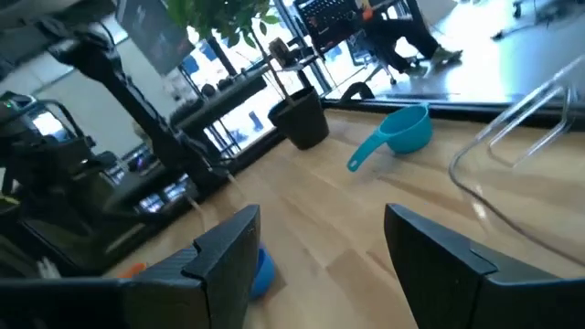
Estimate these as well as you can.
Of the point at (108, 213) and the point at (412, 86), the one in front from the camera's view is the point at (108, 213).
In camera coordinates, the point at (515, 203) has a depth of 26.5 cm.
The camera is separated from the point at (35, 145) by 38.5 cm.
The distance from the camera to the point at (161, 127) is 65.5 cm.
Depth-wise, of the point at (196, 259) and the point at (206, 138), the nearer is the point at (196, 259).
